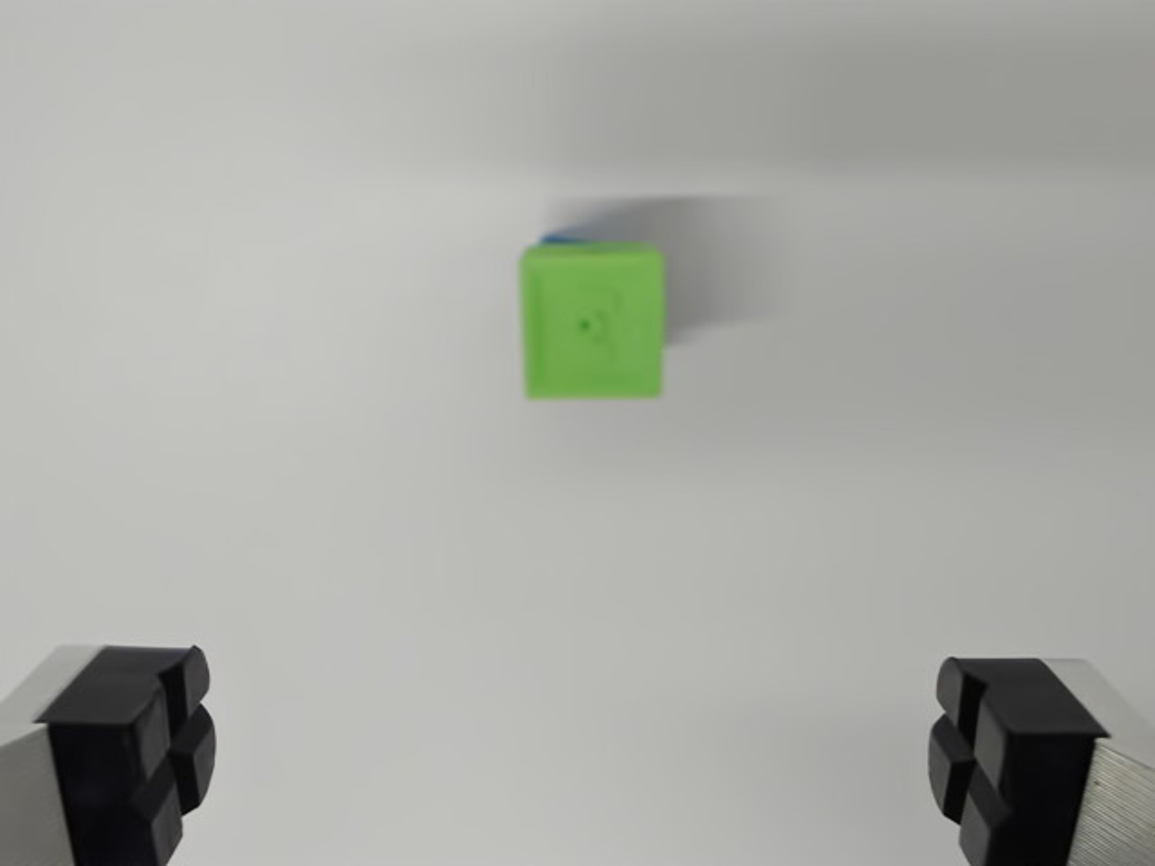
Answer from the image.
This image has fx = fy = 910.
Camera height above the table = 449 mm.
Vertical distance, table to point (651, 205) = 0 mm.
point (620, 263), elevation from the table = 102 mm.
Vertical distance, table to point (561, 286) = 102 mm.
